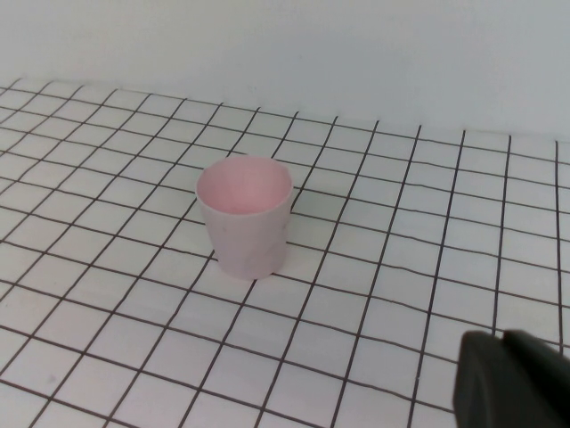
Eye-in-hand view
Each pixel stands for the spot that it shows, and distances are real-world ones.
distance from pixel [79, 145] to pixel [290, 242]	28.2 centimetres
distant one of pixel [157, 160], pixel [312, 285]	pixel [157, 160]
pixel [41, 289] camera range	44.9 centimetres
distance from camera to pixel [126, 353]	40.3 centimetres
